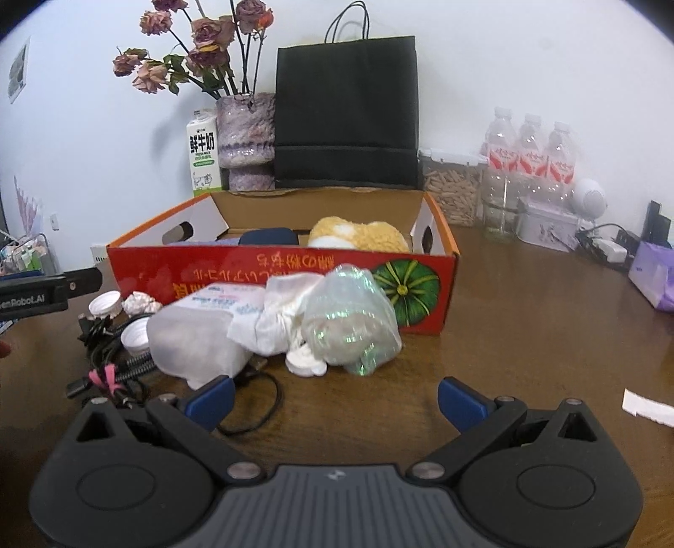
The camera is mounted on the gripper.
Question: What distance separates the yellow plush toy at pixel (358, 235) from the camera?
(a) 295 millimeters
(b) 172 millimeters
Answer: (a) 295 millimeters

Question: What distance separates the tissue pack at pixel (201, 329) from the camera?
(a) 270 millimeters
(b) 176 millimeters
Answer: (b) 176 millimeters

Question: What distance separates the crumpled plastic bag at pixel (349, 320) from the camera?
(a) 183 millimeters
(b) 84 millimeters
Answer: (a) 183 millimeters

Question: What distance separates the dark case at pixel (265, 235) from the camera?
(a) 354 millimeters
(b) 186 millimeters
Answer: (a) 354 millimeters

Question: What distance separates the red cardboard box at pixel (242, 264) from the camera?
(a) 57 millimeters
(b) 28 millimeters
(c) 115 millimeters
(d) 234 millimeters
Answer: (d) 234 millimeters

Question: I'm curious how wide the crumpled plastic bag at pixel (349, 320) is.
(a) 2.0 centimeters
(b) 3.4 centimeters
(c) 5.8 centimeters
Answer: (c) 5.8 centimeters

